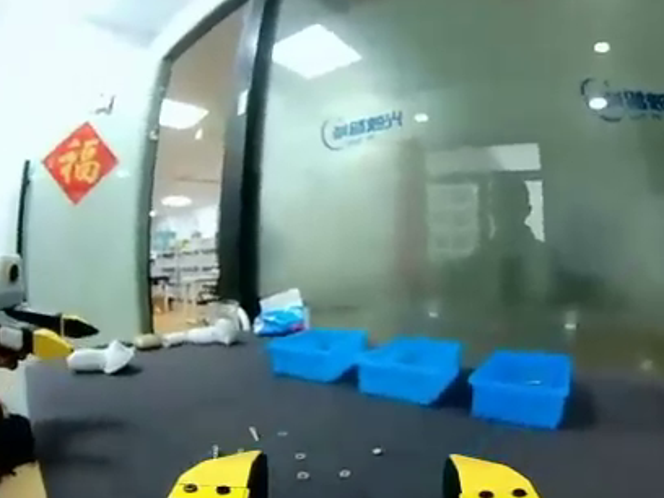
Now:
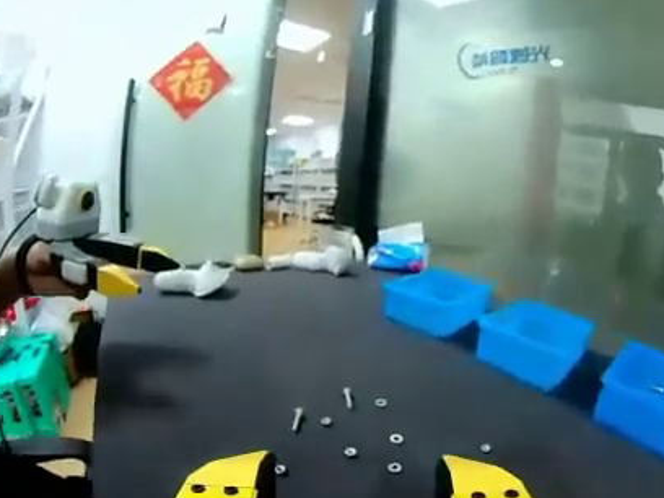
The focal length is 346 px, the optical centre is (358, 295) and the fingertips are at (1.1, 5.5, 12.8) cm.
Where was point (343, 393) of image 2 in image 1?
[250, 431]
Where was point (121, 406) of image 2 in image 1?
[65, 467]
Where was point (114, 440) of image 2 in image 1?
[67, 493]
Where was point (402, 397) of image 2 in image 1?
[300, 428]
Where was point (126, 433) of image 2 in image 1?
[76, 489]
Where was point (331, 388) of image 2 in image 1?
[238, 430]
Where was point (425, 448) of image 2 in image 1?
[327, 459]
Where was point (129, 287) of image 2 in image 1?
[63, 348]
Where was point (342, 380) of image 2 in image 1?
[247, 422]
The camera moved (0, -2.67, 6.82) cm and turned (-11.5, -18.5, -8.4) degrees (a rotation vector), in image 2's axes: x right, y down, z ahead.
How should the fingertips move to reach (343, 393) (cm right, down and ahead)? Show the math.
Match in image 1: (250, 431)
Lens distortion: too large to triangulate
Depth by eye ≈ 31.8 cm
Right of the camera ≈ -1.4 cm
Down from the camera ≈ 9.3 cm
From the fingertips = (right, down, depth) − fingertips = (-1.4, 9.3, 31.8) − (1.1, 5.5, 12.8) = (-2.5, 3.8, 19.0) cm
Between the fingers? no
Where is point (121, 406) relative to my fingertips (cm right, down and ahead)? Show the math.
Match in image 1: (65, 467)
Lens distortion: too large to triangulate
Depth by eye ≈ 24.6 cm
Right of the camera ≈ -21.5 cm
Down from the camera ≈ 10.0 cm
From the fingertips = (right, down, depth) − fingertips = (-21.5, 10.0, 24.6) − (1.1, 5.5, 12.8) = (-22.6, 4.5, 11.8) cm
Between the fingers? no
